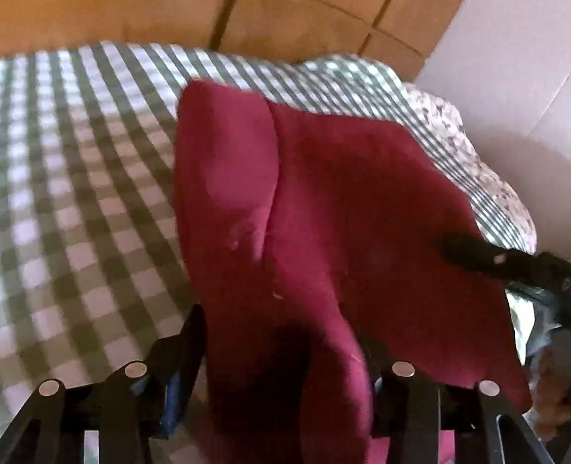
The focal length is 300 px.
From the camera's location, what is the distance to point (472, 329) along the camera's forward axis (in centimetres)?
14.6

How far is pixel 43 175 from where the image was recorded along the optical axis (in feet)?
0.51

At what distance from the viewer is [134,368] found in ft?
0.24

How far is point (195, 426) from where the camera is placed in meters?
0.12

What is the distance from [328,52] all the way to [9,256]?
1.963 feet

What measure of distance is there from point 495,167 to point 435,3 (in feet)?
1.71

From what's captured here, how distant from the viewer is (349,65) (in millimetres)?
506

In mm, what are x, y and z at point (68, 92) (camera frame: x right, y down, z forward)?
(-198, -130, 205)

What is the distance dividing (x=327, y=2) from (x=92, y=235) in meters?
0.51

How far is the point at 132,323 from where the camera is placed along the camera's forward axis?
0.14 metres

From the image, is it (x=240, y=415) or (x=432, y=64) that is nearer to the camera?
(x=240, y=415)

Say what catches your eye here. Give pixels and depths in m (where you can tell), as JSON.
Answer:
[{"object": "soft crimson fleece garment", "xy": [319, 229]}, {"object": "green-checked bedsheet", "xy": [23, 214], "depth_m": 0.137}]

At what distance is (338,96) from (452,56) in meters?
0.63

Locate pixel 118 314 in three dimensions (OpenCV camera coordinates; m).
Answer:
(-0.085, 0.042, 0.134)

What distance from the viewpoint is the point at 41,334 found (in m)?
0.11

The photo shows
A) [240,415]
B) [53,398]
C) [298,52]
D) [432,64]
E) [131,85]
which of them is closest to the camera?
[53,398]

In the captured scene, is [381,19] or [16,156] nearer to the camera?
[16,156]

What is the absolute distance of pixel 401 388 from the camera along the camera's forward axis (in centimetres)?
7.2
